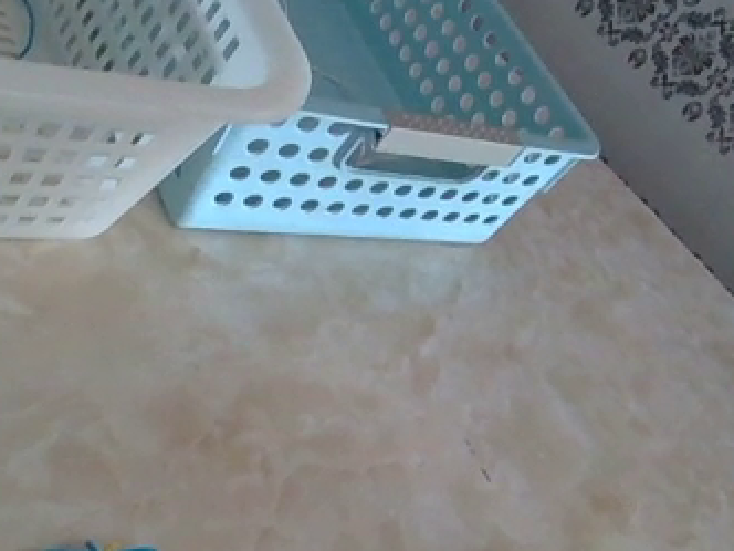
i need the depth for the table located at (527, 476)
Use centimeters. 38.0 cm
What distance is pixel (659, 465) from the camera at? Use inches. 17.3 in
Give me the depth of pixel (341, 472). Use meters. 0.327 m
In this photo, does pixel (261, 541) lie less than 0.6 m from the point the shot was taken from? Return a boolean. true
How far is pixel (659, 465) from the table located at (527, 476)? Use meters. 0.095 m
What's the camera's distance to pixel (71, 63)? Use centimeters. 37.4 cm
